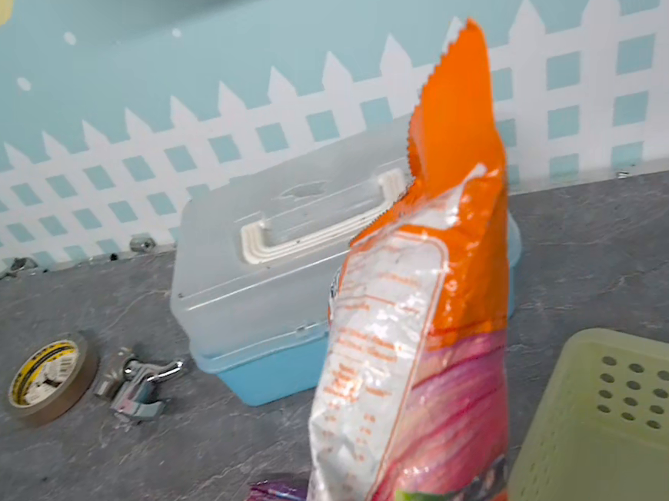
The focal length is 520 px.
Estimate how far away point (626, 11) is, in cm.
44.3
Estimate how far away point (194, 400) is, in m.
0.490
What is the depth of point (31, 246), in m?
0.754
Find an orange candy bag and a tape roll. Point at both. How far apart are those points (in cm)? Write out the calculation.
Orange candy bag: at (406, 496), depth ~ 8.9 cm
Tape roll: at (48, 386), depth ~ 54.3 cm
Gap across the image ~ 33.5 cm
Depth gap = 54.3 - 8.9 = 45.4 cm
Total distance = sqrt(gap across the image**2 + depth gap**2) = sqrt(33.5**2 + 45.4**2) = 56.4 cm
